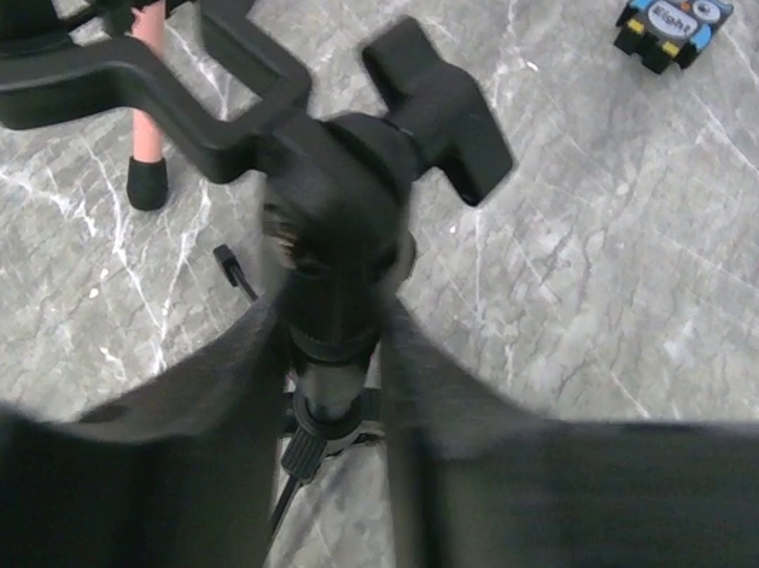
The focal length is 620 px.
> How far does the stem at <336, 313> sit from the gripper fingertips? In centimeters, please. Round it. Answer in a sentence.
From the end effector fingertips to the stem at <336, 313> it is 4cm.
